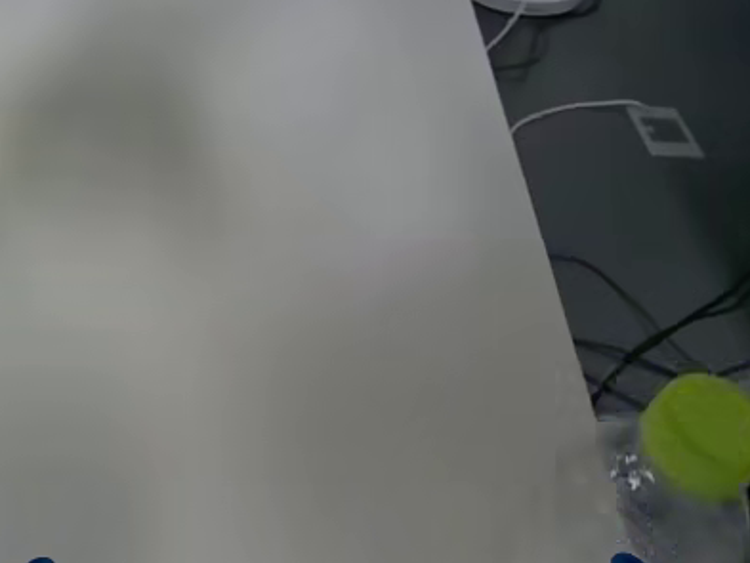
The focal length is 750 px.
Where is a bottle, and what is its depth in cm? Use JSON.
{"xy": [680, 481], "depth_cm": 19.6}
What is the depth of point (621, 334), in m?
1.489
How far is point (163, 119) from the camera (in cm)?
59.6
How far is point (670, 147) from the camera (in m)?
1.887
